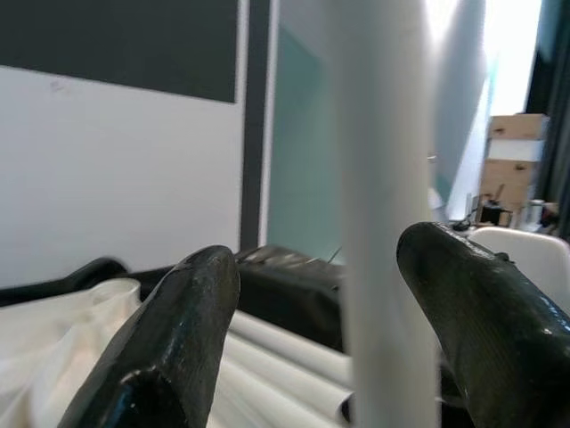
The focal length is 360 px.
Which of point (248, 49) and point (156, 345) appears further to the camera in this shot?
point (248, 49)

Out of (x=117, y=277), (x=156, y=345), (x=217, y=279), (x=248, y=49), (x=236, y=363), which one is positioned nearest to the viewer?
(x=156, y=345)

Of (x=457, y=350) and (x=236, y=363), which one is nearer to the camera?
(x=457, y=350)

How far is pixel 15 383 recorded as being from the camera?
32.0cm

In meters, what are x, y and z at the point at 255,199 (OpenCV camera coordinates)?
(-0.085, -0.039, 0.874)

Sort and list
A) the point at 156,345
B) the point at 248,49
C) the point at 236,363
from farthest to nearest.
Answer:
the point at 248,49
the point at 236,363
the point at 156,345

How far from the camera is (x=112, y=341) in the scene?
0.062 metres

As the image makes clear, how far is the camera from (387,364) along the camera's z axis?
0.378ft

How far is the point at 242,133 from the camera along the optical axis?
81.7 cm

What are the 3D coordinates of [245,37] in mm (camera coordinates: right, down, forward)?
(-97, -382, 775)

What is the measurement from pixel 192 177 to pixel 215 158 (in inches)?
2.69

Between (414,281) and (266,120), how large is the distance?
2.614 ft

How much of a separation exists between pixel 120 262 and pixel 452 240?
2.189 feet

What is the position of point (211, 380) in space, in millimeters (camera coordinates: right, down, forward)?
(-16, 34, 74)

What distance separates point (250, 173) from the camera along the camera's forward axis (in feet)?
2.793

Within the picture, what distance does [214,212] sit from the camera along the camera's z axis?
80.9cm

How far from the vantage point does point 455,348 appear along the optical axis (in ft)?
0.238

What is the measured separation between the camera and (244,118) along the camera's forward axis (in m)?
0.811

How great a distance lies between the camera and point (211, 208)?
0.801m

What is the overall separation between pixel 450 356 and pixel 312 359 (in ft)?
0.909

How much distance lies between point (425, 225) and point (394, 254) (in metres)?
0.018

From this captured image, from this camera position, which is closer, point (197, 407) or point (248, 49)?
point (197, 407)

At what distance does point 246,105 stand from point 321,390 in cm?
65.6
